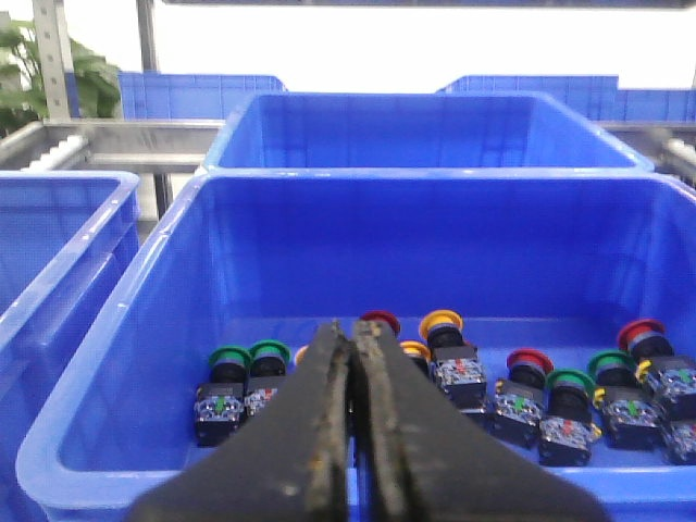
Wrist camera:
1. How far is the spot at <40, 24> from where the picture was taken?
116.3cm
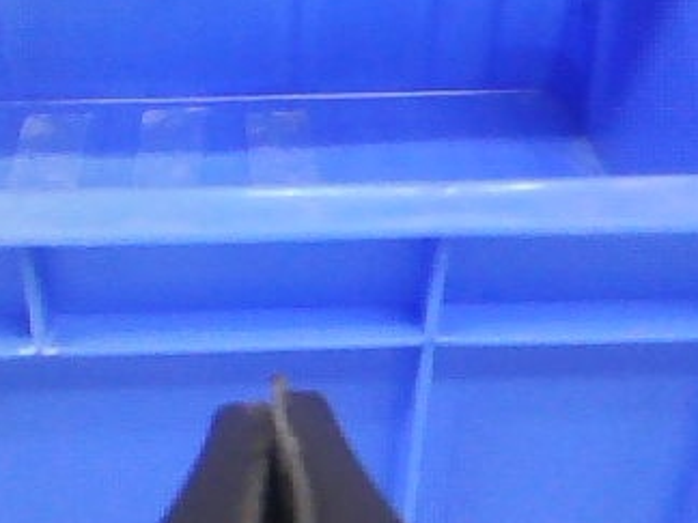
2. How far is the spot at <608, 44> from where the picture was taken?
44.9cm
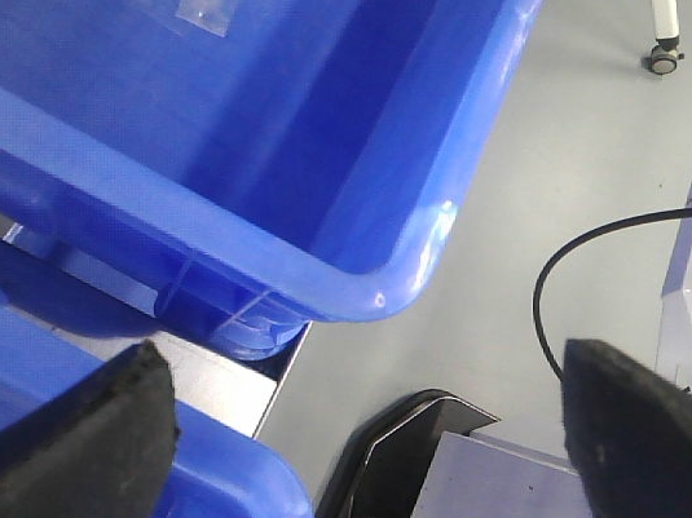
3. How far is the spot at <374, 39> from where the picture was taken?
40.9cm
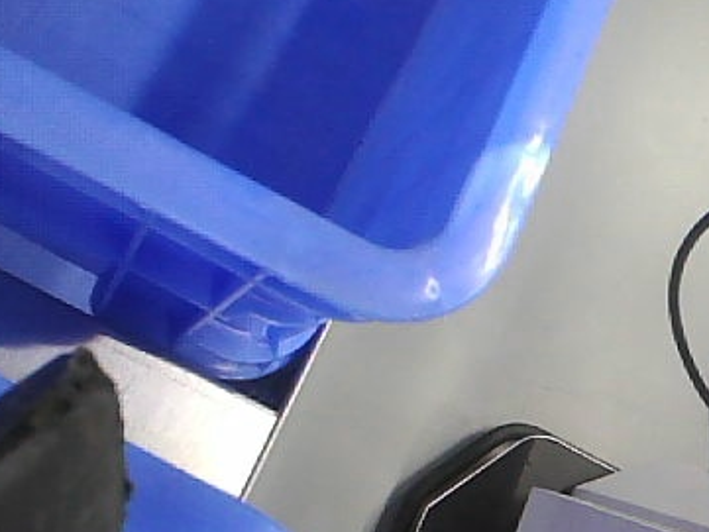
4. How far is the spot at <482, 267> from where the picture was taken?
19.9cm
